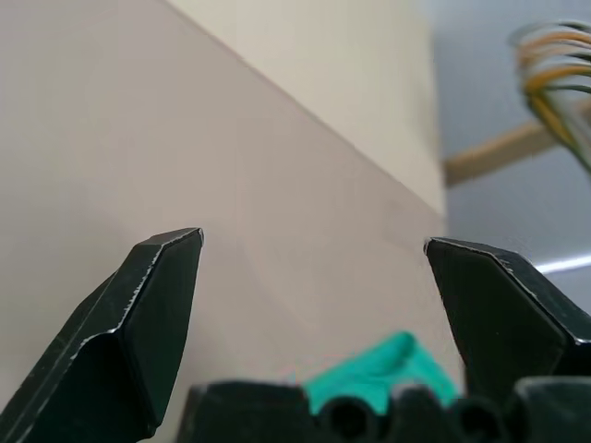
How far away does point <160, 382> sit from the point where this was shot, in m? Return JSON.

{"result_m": 0.07}

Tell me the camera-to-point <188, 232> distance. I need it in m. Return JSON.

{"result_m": 0.09}

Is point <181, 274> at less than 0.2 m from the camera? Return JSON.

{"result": true}

